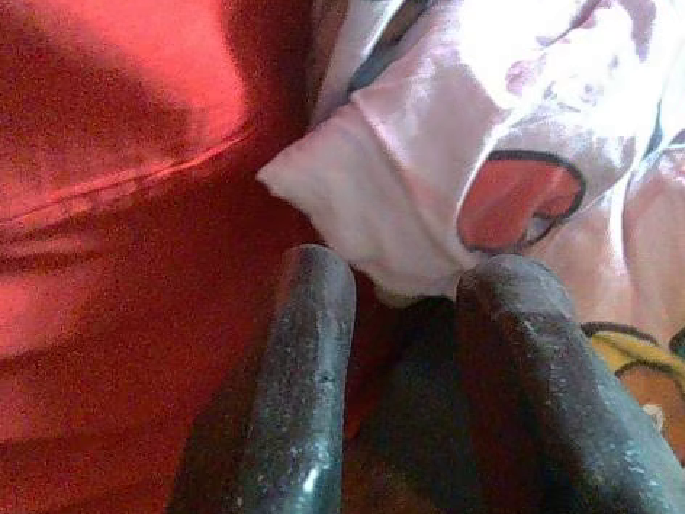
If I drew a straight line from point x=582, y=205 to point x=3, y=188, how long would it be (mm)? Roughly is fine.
Just about 218 mm.
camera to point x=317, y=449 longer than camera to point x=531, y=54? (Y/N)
N.
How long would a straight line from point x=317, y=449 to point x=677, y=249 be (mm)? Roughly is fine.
About 225 mm, straight-line.
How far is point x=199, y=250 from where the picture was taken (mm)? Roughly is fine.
Maybe 264 mm.
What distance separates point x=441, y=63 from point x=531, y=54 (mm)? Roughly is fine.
Around 40 mm.
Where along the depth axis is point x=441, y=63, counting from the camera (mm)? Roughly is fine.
Looks like 218 mm.
